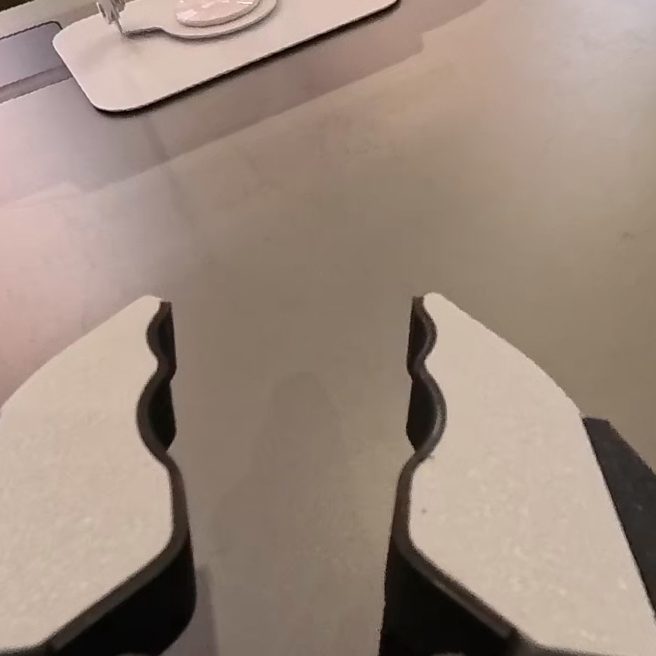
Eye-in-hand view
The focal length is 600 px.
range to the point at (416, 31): 38.9 centimeters.
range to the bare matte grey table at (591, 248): 24.7 centimeters.
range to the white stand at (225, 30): 41.0 centimeters.
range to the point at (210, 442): 20.7 centimeters.
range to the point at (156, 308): 11.7 centimeters.
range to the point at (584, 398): 20.2 centimeters.
